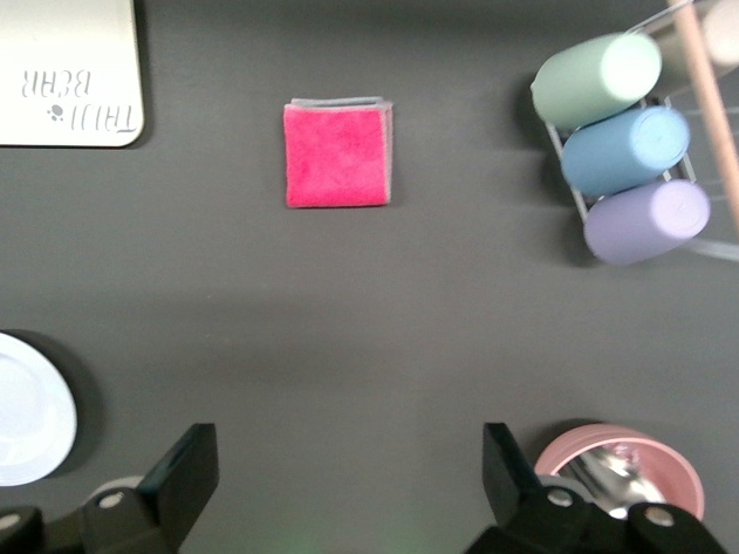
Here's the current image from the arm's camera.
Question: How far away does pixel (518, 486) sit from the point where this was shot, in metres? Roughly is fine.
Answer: Roughly 0.11 metres

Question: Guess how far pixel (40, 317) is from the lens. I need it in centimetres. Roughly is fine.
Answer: Roughly 59 centimetres

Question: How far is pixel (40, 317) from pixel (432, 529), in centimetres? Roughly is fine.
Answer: Roughly 60 centimetres

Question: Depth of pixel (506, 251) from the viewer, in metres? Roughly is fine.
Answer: Roughly 0.55 metres

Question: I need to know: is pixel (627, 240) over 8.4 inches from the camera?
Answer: Yes

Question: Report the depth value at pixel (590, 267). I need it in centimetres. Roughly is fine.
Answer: Roughly 56 centimetres

